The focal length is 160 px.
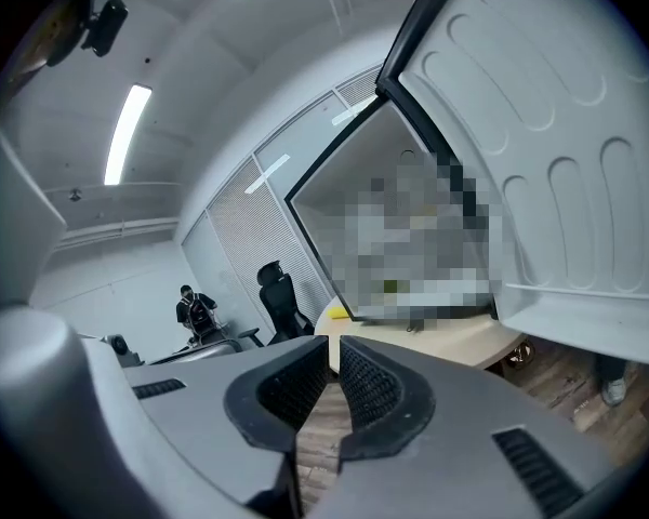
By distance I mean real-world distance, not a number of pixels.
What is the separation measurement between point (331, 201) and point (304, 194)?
14.5cm

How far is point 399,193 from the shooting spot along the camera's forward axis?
0.459 meters

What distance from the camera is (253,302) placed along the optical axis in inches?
84.45

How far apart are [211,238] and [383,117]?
8.761 ft

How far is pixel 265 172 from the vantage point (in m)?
1.683

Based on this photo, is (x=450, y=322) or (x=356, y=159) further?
(x=356, y=159)

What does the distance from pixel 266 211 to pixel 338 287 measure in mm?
1576

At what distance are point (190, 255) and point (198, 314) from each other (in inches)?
52.37

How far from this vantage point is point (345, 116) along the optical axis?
4.128ft

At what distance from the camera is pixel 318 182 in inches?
16.77

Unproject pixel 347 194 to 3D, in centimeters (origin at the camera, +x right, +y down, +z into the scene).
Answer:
(8.0, -22.9, 54.3)

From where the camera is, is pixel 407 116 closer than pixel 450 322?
Yes

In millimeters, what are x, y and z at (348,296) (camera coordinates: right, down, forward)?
(76, 119, 505)

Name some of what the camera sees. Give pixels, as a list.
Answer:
- door [548,147]

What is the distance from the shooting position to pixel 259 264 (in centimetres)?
196.0

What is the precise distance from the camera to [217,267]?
2.280 metres

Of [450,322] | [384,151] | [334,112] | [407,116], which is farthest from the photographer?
[334,112]

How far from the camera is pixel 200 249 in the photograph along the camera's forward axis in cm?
236.4
